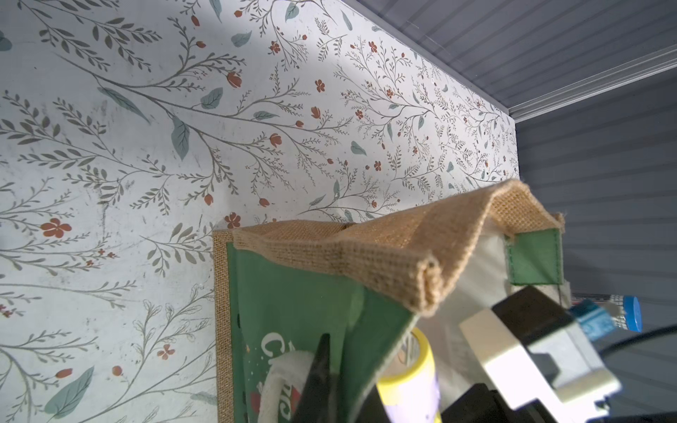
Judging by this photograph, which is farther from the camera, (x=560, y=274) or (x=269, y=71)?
(x=269, y=71)

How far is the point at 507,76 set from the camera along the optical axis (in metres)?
0.608

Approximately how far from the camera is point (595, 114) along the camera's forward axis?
61.8 cm

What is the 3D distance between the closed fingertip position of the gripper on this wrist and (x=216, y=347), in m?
0.205

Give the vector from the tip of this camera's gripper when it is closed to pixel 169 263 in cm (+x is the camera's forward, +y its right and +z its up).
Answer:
(12.9, -16.0, 0.3)

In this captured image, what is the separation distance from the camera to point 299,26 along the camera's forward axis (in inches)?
12.99

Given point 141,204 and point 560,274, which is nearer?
point 560,274

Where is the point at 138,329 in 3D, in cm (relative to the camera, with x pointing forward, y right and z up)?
(20.8, -17.6, -9.8)

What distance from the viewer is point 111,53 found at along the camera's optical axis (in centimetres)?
21.4

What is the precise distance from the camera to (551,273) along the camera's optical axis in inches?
7.15

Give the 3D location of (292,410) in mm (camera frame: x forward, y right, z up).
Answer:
(114, -22, -91)

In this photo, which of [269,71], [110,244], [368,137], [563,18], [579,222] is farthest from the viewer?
[579,222]

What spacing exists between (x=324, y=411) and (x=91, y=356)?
0.801 feet

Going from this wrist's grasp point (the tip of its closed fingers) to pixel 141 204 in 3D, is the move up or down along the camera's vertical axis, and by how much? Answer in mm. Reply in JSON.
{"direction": "up", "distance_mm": 56}

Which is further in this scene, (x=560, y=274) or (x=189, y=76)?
(x=189, y=76)

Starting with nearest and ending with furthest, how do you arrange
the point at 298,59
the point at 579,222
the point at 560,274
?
the point at 560,274, the point at 298,59, the point at 579,222

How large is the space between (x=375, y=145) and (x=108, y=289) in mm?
363

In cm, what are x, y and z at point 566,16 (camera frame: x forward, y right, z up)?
(44.4, 43.0, 34.2)

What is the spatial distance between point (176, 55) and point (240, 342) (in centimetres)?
28.6

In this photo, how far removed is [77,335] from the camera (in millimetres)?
188

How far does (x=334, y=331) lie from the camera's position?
8.7cm

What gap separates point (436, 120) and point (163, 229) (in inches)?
20.04

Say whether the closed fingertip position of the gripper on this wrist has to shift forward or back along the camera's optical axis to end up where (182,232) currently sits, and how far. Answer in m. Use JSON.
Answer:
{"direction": "forward", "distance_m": 0.137}

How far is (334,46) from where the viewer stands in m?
0.362

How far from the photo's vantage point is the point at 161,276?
22.0 cm

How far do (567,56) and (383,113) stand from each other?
0.496 m

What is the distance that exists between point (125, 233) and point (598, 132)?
978 mm
